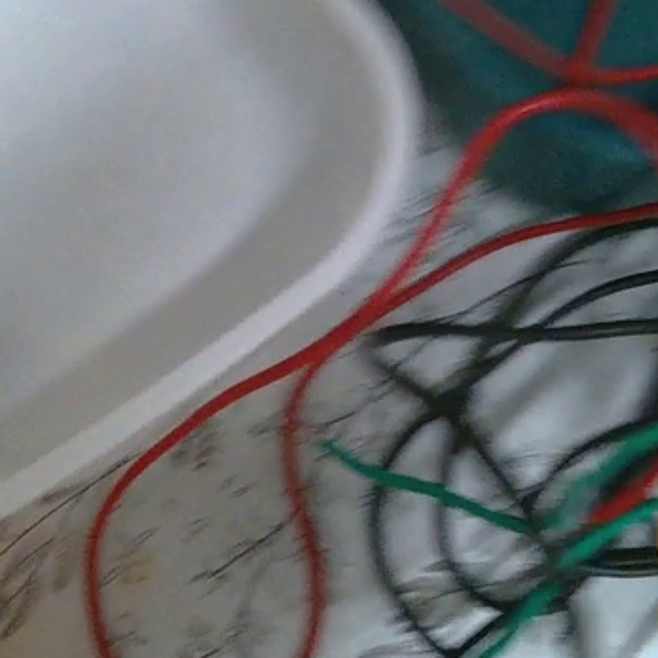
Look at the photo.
Tell me the along-axis distance from the gripper's tips to the white bin @ 16,148.
(A) 9.6 inches
(B) 15.0 inches
(C) 4.0 inches
(D) 6.2 inches
-> (D) 6.2 inches
Do I correct left or right to get aligned with the white bin @ 16,148?
(A) right
(B) left
-> (B) left
